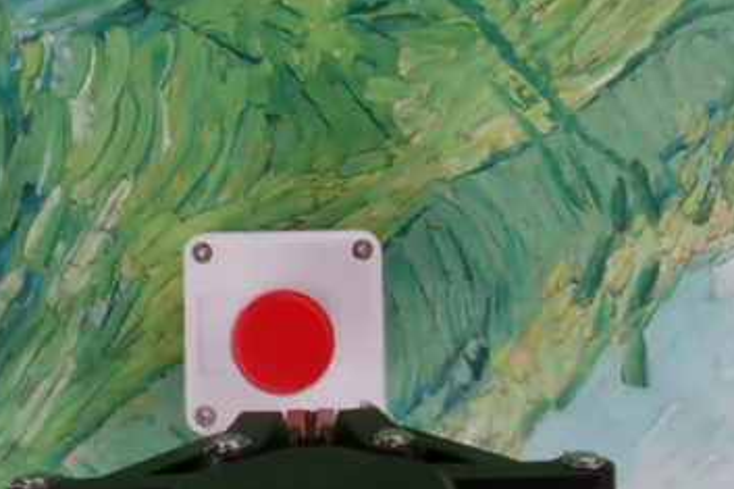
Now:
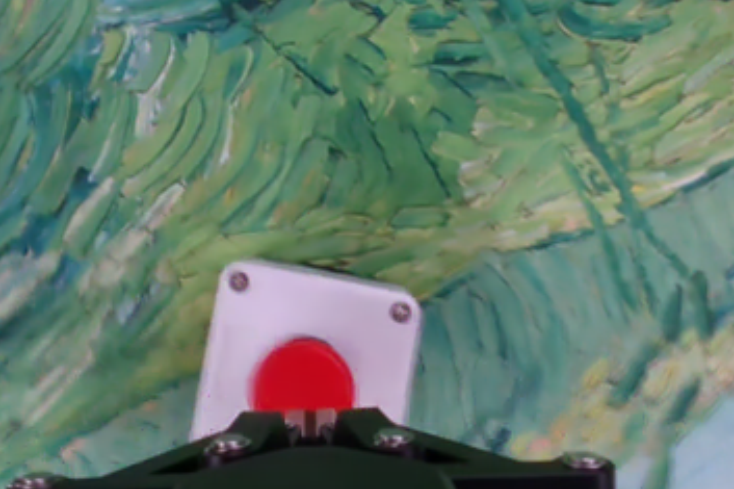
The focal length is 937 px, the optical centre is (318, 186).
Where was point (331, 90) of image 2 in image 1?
[256, 59]
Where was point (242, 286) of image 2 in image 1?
[206, 255]
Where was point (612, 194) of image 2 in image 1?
[541, 104]
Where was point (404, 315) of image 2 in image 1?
[366, 252]
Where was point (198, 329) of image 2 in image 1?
[174, 314]
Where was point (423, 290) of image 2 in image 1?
[382, 232]
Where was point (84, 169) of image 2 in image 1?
[30, 184]
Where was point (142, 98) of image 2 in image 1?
[73, 104]
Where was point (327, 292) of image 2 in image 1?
[289, 245]
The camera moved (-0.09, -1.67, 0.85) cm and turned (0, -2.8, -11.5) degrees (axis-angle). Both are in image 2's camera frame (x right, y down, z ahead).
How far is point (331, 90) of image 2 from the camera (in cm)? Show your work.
Same point in image 1: (256, 59)
Lens distortion: small
Corrected for the turn = (256, 59) rotated by (0, 2.8, 11.5) degrees = (328, 54)
Parallax in y = 54 − 90 = -36 px
Pixels from centre = 54 − 186 = -132 px
Depth = (focal length × move down − pixels from centre × move ahead) / parallax = (937 × (-1.67) − (-132) × 0.85) / (-36) = (-1564.79 − (-112.2)) / (-36) = -1452.59 / (-36) = 40.3 cm
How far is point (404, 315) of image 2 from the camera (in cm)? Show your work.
Same point in image 1: (366, 252)
Lens distortion: small
Corrected for the turn = (366, 252) rotated by (0, 2.8, 11.5) degrees = (398, 265)
Parallax in y = 265 − 315 = -50 px
Pixels from centre = 265 − 186 = 79 px
Depth = (focal length × move down − pixels from centre × move ahead) / parallax = (937 × (-1.67) − 79 × 0.85) / (-50) = (-1564.79 − 67.15) / (-50) = -1631.94 / (-50) = 32.6 cm
